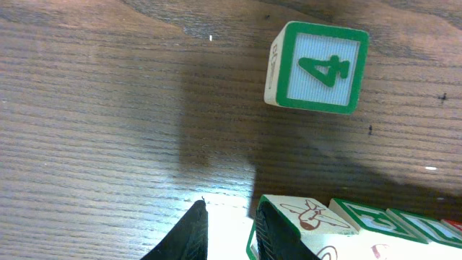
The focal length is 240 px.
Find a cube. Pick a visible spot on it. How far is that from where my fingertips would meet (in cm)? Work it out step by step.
Where the fingertips would meet: pixel (230, 213), depth ≈ 9.5 cm
Cube: pixel (318, 53), depth ≈ 8.1 cm
Forward = object depth − fingertip depth = 8.1 − 9.5 = -1.4 cm
Right of the fingertips ≈ 3.1 cm
Down from the fingertips ≈ -6.1 cm
Distance = √(forward² + right² + down²) = √((-1.4)² + 3.1² + (-6.1)²) = 7.0 cm
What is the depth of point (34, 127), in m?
0.11
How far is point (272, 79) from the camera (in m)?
0.09
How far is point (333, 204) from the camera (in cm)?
11.6
